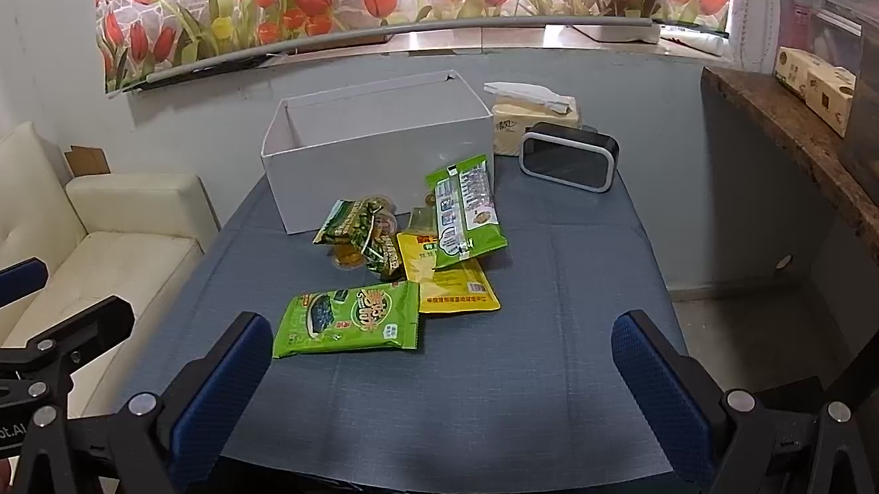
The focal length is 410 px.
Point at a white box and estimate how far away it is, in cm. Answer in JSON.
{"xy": [366, 138], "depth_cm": 46.6}
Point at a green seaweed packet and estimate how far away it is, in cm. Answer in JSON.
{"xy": [470, 231], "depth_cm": 41.9}
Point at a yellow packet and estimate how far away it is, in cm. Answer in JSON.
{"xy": [459, 288], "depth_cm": 40.2}
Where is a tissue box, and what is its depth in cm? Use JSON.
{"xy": [514, 115], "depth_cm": 59.6}
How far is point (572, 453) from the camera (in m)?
0.26
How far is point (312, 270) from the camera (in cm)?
46.1
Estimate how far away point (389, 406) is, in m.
0.31
